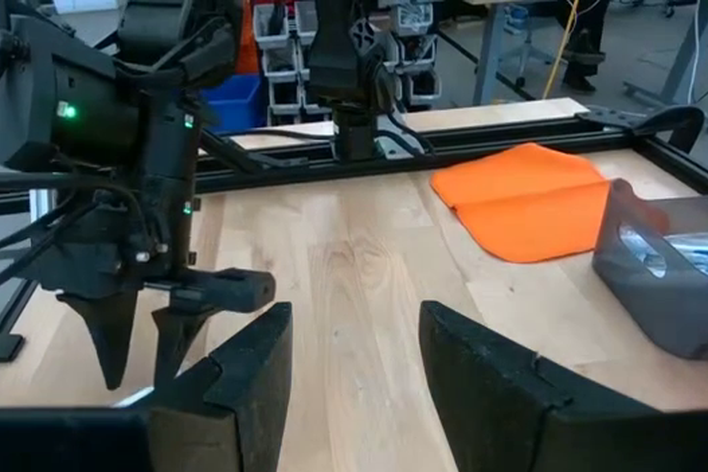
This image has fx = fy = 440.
Along the camera's viewing axis, the black bin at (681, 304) is 308 mm out.
Measured left/right from the fingertips, the black bin sits 253 mm to the right.
